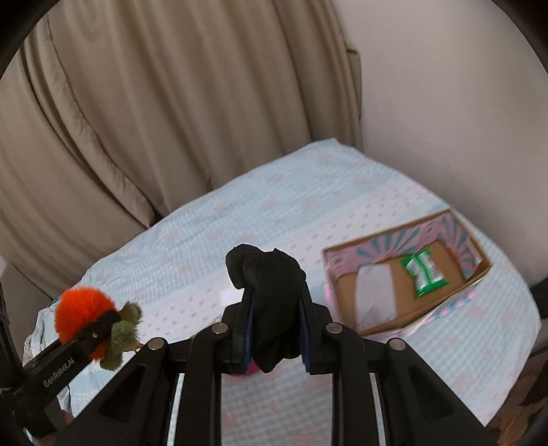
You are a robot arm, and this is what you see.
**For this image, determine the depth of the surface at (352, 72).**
0.639m

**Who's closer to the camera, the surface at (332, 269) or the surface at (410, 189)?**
The surface at (332, 269)

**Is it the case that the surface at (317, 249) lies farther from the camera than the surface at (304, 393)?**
Yes

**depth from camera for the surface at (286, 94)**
0.711m

